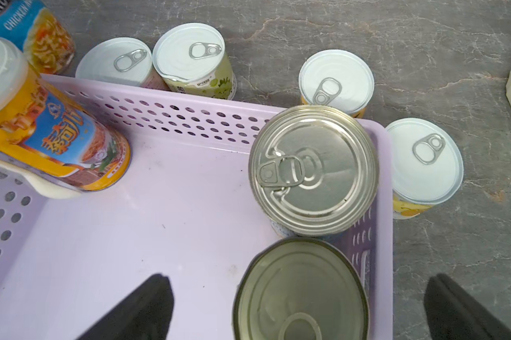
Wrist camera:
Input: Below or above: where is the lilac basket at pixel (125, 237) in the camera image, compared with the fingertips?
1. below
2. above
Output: 2
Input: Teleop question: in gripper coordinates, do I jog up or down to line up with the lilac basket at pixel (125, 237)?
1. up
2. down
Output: 2
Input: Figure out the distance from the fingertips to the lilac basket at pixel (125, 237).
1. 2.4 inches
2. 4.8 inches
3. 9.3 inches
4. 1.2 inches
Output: 3
